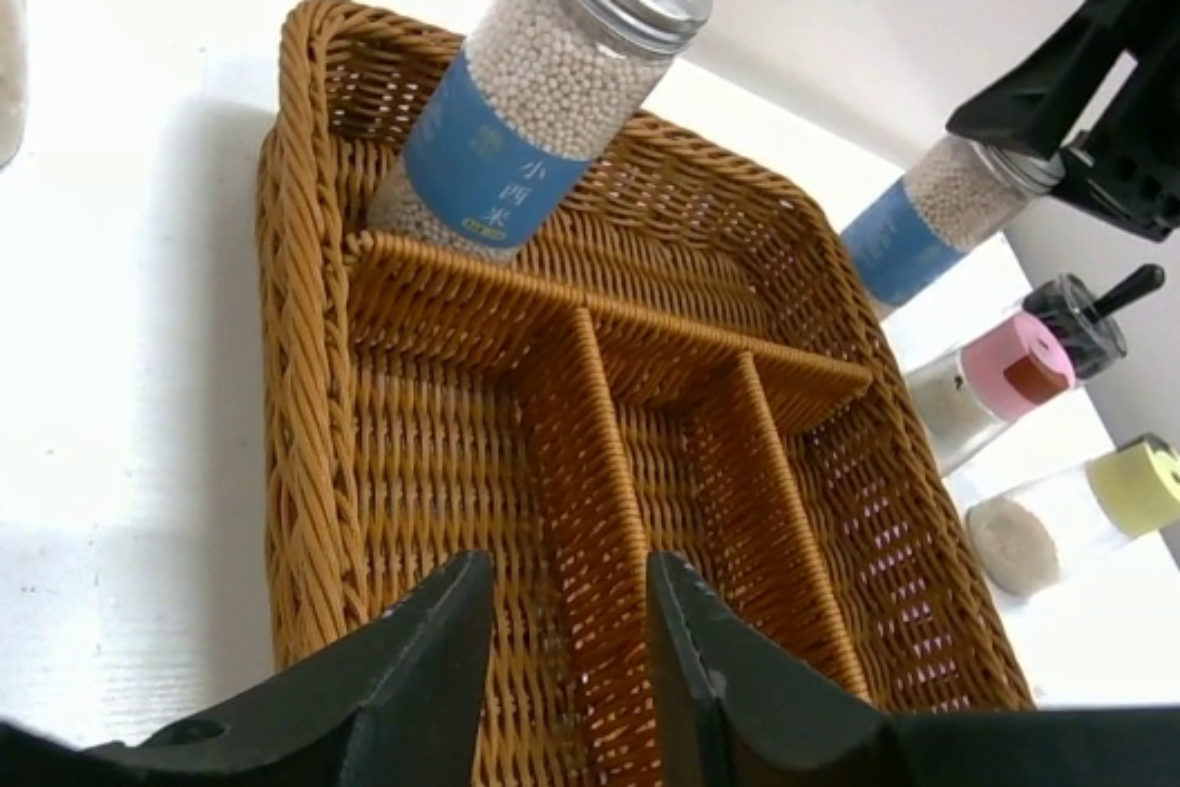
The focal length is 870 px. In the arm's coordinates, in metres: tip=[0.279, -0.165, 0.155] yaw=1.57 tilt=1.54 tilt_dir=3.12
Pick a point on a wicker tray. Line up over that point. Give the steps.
Wicker tray: pixel (671, 381)
Where the gripper would land: (300, 782)
Gap right in the image ≈ 0.114 m
Gap up in the image ≈ 0.182 m
Image right, in the arm's axes = (cos(yaw), sin(yaw)) = (cos(1.57), sin(1.57)) = (0.001, 1.000)
Image up, in the arm's axes = (-sin(yaw), cos(yaw)) = (-1.000, 0.001)
Move = gap right × image right + gap up × image up = 0.114 × (0.001, 1.000) + 0.182 × (-1.000, 0.001) = (-0.182, 0.114) m
New position = tip + move = (0.279, -0.165) + (-0.182, 0.114) = (0.097, -0.051) m
Length of the move = √((-0.182)² + 0.114²) = 0.215 m
Lined up to begin with (within 0.02 m)? 0.215 ≥ 0.02, so no
